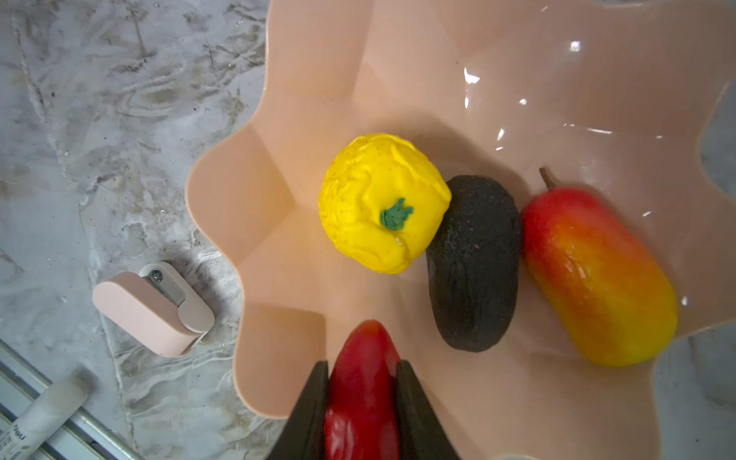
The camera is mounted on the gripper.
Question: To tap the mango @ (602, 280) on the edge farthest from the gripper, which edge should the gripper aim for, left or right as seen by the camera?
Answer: Right.

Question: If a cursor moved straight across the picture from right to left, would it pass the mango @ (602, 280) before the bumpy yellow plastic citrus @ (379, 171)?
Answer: Yes.

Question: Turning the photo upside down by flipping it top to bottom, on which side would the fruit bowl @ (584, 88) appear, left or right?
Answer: Right.

